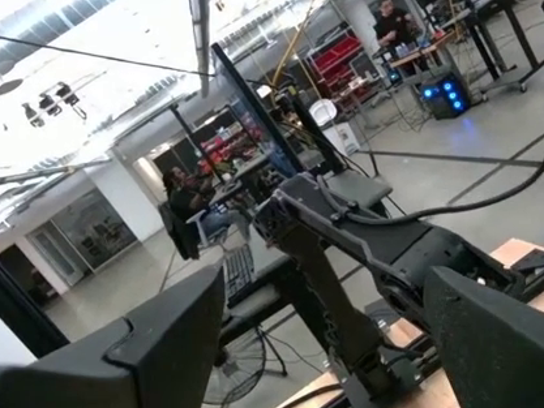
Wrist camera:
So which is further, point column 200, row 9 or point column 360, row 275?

Point column 200, row 9

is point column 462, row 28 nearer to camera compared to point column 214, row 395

No

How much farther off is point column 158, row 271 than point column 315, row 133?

~2.86 metres

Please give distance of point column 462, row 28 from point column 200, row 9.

~2.72 metres

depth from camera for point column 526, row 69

~4.43 metres

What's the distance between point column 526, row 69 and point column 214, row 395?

~4.43 metres

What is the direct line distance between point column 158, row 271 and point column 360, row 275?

~2.28 metres

